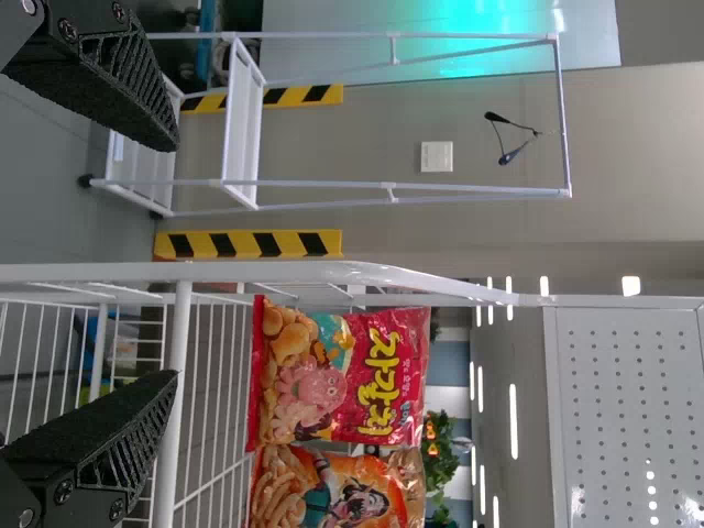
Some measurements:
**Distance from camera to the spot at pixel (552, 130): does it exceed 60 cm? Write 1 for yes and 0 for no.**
1

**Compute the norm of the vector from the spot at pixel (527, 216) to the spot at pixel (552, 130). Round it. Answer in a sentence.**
Going straight from the spot at pixel (527, 216) to the spot at pixel (552, 130) covers 35 cm.

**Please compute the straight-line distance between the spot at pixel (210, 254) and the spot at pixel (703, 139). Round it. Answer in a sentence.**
The spot at pixel (210, 254) and the spot at pixel (703, 139) are 187 cm apart.

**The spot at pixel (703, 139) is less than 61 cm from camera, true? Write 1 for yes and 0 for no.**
0

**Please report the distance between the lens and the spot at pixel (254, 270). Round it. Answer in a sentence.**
The z-distance from the camera to the spot at pixel (254, 270) is 33 cm.

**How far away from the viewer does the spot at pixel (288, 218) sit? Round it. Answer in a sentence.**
The distance between the lens and the spot at pixel (288, 218) is 174 cm.

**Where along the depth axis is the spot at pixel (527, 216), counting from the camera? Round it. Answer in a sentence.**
Seen from the camera, the spot at pixel (527, 216) lies at a depth of 157 cm.

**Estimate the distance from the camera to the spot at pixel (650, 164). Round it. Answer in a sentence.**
The photo places the spot at pixel (650, 164) at a depth of 153 cm.

